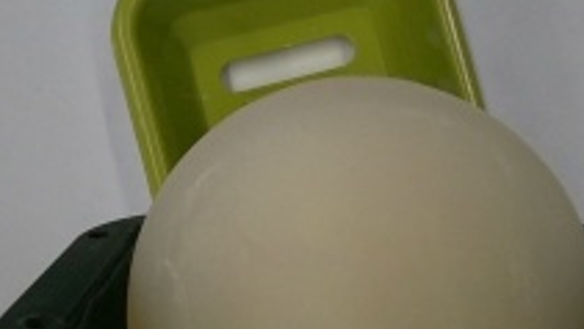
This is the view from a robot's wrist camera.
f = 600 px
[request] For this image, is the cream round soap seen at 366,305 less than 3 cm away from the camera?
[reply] no
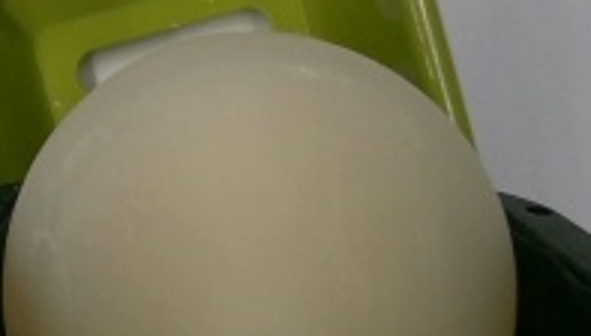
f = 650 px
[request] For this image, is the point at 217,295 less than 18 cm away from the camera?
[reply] yes
